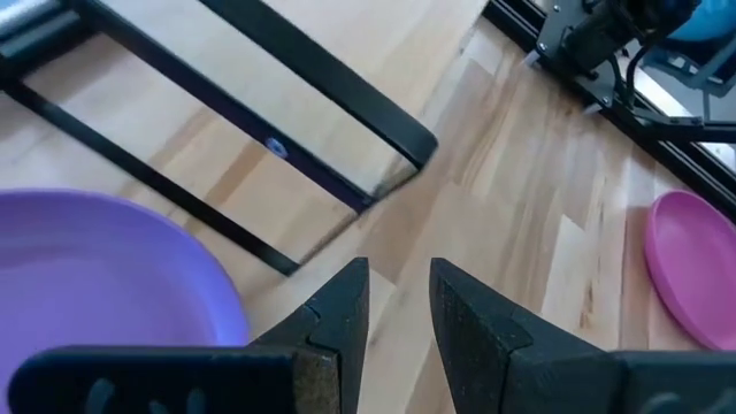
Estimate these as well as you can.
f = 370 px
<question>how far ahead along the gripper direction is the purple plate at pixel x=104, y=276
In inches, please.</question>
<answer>3.4 in</answer>
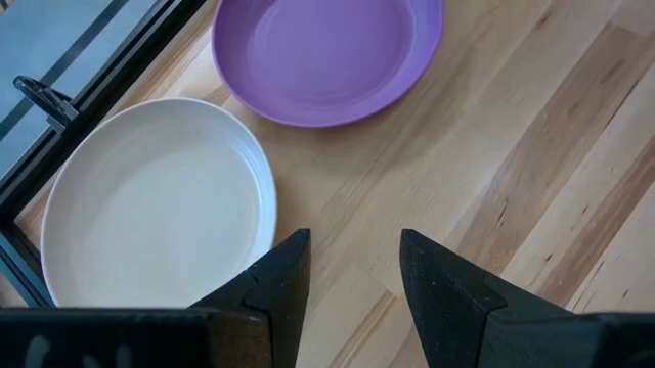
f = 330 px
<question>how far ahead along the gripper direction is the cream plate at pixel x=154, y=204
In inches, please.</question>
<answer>6.7 in</answer>
